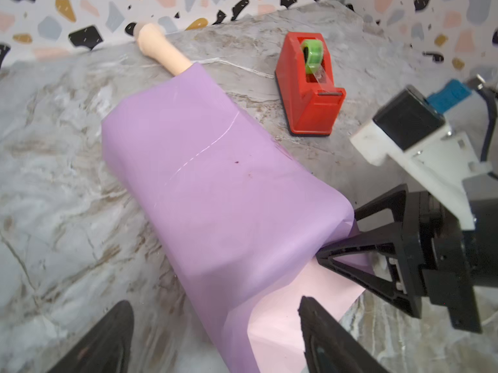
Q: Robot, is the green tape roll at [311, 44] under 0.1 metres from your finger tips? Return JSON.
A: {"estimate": false}
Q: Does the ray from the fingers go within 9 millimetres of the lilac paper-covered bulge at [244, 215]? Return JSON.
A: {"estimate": false}
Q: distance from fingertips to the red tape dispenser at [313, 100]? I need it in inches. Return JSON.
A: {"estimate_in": 11}
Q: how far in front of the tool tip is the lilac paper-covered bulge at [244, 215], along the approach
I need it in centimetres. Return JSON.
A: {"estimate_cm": 8}
